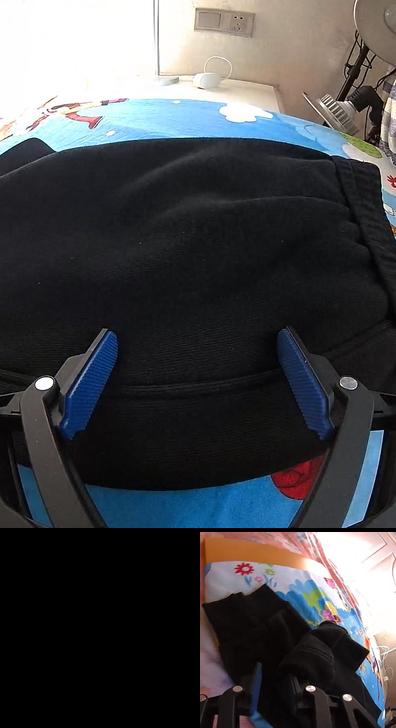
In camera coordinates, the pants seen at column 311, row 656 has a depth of 4.7in.
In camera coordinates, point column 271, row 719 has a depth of 5.4in.
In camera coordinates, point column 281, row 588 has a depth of 10.8in.
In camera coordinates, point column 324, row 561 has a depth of 27.1in.
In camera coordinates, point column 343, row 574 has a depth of 29.8in.
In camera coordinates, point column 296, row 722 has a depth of 5.9in.
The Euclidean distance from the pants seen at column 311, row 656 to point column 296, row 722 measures 4.7in.
